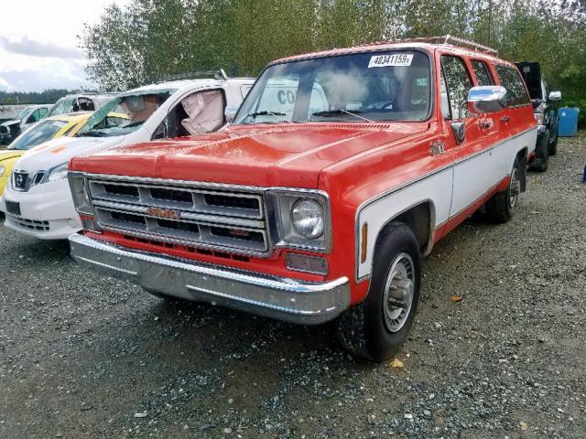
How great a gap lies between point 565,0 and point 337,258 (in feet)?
69.4

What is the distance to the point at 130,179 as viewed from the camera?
115 inches

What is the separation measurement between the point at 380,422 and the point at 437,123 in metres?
2.10

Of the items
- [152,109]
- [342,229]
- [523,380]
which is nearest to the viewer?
[342,229]

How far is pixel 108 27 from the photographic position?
27.4m

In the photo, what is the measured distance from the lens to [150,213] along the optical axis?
2.92 m

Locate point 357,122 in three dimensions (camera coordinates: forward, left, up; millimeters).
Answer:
(3500, -480, 724)

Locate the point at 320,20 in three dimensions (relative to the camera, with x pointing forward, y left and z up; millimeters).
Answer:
(16297, -934, 6889)

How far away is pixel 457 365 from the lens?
3.06 meters

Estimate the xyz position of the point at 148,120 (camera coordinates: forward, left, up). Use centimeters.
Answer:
(624, 191, 132)

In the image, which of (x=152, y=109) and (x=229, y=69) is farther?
(x=229, y=69)

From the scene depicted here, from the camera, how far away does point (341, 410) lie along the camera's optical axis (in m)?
2.71

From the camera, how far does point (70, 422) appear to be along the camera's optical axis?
8.97 feet

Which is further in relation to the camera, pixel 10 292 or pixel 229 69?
pixel 229 69

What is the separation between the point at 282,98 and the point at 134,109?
3.47 meters

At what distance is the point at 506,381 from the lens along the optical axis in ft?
9.38

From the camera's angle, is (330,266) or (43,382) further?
(43,382)

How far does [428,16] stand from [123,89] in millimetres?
18749

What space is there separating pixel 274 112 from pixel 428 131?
1.35 m

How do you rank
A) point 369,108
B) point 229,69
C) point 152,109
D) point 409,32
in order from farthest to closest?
point 229,69, point 409,32, point 152,109, point 369,108

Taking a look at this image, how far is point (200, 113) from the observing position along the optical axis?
6.80 metres

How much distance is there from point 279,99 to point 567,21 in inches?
724

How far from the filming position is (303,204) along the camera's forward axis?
93.7 inches
